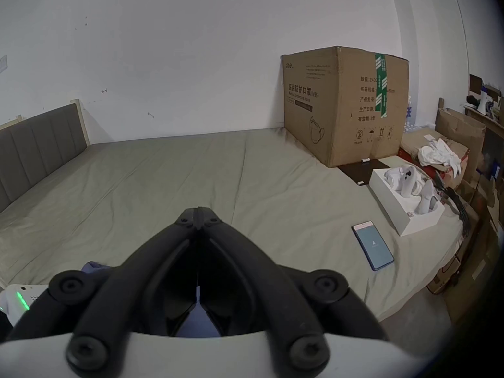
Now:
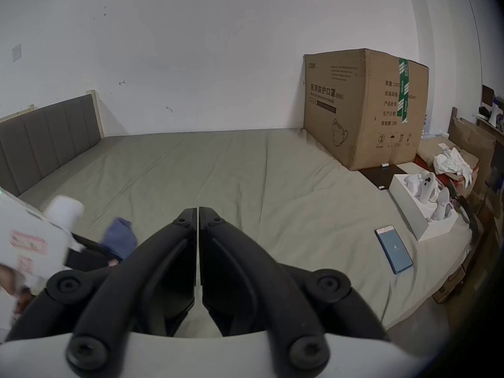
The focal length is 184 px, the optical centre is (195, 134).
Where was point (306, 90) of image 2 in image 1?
[285, 90]
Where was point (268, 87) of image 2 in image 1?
[246, 88]
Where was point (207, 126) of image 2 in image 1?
[188, 130]
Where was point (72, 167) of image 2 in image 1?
[59, 175]
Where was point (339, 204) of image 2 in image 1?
[314, 202]
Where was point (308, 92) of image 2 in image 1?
[287, 92]
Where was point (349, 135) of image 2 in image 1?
[326, 132]
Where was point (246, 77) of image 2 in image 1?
[224, 80]
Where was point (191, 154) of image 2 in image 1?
[171, 158]
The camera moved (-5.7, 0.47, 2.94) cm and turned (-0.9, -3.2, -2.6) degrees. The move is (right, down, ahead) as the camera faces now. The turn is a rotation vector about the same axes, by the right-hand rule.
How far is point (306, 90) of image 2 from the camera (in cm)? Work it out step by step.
Match in image 1: (285, 90)
Lens distortion: too large to triangulate
Depth by eye ≈ 104.3 cm
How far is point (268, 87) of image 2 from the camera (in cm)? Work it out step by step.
Match in image 1: (246, 88)
Lens distortion: too large to triangulate
Depth by eye ≈ 110.0 cm
